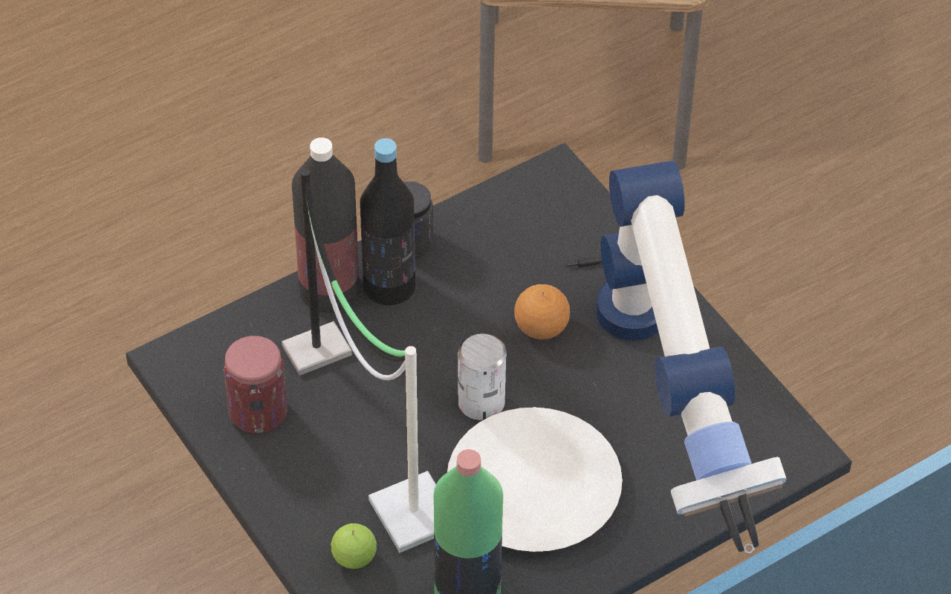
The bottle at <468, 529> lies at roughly 3.2 meters from the camera.
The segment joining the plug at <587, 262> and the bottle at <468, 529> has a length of 0.7 meters.
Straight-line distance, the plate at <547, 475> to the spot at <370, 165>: 1.6 meters.
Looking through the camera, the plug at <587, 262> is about 3.7 meters away.
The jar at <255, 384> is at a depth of 3.5 meters.
